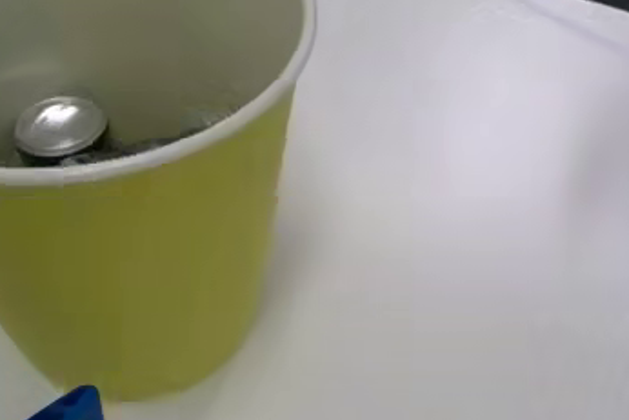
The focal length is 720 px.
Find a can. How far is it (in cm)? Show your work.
Position in the image: (60, 128)
Edges: (15, 128), (106, 128)
Span in the image = 106 - 15 = 91 px
Real span ≈ 5.0 cm
Depth = focal length * real span / span in the image = 720 * 5.0 / 91 = 39.6 cm
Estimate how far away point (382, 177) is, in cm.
56.5
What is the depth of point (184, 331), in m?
0.372
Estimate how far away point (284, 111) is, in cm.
31.5
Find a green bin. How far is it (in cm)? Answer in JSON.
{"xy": [129, 251], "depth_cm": 28.9}
